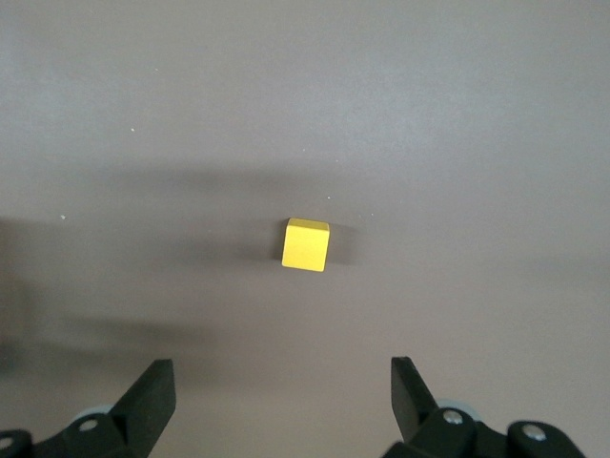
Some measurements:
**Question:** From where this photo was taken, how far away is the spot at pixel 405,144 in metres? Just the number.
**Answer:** 0.442

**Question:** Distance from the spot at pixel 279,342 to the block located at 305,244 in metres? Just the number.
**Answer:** 0.163

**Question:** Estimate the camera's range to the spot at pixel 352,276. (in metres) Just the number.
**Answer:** 0.482

